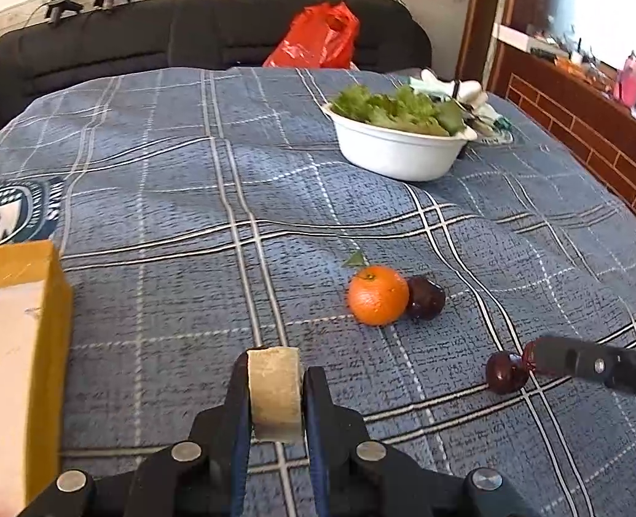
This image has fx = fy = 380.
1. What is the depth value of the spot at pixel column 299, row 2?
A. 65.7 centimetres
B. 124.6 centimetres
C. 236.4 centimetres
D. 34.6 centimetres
B
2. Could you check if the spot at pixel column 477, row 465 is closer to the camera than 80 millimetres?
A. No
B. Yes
A
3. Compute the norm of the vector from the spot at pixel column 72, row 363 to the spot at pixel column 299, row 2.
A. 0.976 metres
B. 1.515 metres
B
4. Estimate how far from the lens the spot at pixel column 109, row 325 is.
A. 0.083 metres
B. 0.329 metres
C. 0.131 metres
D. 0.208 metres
D
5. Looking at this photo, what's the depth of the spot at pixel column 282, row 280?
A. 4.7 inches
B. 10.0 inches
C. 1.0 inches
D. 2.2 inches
B
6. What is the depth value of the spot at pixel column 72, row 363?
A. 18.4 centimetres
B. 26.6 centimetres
A
